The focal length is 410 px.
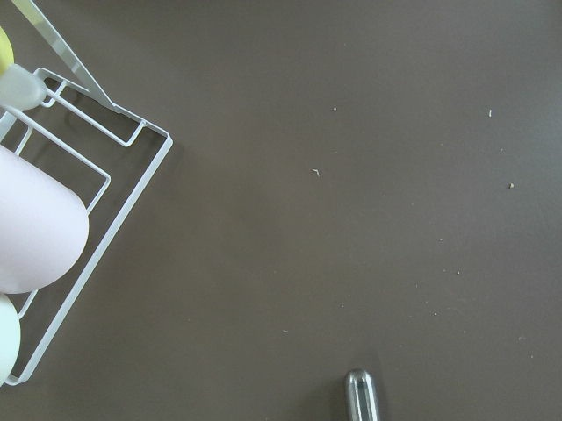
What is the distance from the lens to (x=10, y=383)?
0.306m

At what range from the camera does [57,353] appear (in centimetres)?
31.9

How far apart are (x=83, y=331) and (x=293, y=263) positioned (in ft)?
0.577

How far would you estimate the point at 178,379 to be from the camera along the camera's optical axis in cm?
32.1

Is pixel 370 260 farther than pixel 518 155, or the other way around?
pixel 518 155

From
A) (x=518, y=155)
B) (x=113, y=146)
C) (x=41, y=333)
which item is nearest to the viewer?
(x=41, y=333)

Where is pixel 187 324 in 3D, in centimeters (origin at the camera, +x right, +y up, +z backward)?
(-7.6, -9.0, -32.9)

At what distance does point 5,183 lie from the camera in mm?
194

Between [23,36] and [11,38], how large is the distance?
0.010 metres

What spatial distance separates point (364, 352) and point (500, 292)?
0.424 feet

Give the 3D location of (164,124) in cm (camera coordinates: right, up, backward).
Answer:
(-10.3, 7.8, -36.2)

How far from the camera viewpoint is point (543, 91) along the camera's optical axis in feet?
1.283

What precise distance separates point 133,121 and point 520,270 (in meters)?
0.361

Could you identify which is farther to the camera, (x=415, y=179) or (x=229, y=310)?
(x=415, y=179)

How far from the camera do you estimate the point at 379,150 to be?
369mm

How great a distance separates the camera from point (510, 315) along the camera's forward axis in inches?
13.61

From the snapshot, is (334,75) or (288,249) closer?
(288,249)

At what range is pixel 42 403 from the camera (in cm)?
31.1

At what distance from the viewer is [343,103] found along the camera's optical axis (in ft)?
1.235

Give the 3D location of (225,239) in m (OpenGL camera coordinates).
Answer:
(-0.047, -0.023, -0.345)

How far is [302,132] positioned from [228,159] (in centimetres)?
7.1

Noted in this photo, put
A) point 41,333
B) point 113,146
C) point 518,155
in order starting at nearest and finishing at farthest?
point 41,333 → point 113,146 → point 518,155

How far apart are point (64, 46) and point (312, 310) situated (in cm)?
26.2
